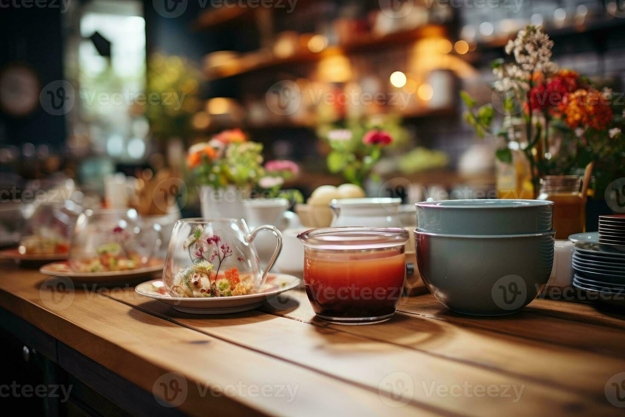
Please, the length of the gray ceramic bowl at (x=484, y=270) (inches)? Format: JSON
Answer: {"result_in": 5.2}
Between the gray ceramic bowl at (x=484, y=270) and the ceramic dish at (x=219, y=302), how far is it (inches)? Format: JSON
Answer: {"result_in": 10.9}
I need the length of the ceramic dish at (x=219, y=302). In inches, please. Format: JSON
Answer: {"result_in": 6.9}
